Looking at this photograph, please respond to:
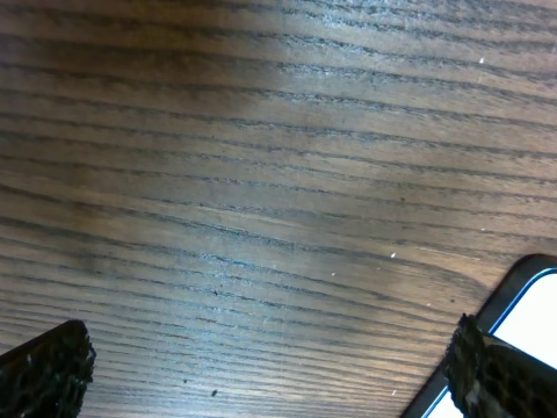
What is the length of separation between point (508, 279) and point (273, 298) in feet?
0.257

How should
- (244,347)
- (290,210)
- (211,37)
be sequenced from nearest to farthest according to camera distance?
(211,37) → (290,210) → (244,347)

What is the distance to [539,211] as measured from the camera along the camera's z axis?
116mm

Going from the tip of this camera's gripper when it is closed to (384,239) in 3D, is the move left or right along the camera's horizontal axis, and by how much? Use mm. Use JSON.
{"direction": "right", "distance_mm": 33}

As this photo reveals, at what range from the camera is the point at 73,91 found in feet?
0.283

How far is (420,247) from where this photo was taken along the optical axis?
4.60 inches

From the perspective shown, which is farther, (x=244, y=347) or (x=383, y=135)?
(x=244, y=347)

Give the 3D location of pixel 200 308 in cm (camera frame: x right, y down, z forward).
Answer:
(-2.4, 3.1, 11.7)

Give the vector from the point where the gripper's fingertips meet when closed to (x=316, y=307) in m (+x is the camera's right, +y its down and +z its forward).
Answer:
(0.014, -0.002, 0.027)

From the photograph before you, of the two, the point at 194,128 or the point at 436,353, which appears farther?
the point at 436,353

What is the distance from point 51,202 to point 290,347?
8.6 cm

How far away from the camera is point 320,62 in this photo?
90mm

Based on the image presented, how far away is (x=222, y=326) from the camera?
0.398 feet

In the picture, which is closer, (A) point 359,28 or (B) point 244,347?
(A) point 359,28

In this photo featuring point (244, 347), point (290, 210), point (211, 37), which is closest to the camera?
point (211, 37)

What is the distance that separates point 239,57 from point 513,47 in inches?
2.68

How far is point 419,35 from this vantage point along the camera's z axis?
0.294 ft

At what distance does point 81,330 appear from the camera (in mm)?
91

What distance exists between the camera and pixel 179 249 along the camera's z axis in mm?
107

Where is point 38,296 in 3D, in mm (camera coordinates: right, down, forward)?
(-70, 26, 109)

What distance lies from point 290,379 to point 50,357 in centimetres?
8.3

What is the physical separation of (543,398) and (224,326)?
8.5 cm

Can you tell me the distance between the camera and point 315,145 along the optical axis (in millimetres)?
99

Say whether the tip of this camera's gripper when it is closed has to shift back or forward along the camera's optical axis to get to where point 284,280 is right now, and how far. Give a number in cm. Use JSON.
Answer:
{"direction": "forward", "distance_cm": 2.1}

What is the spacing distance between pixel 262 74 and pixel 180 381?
10.4 centimetres

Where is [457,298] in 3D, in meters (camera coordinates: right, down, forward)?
(0.061, 0.031, 0.128)

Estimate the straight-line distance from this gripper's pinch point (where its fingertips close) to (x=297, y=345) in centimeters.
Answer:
3.7
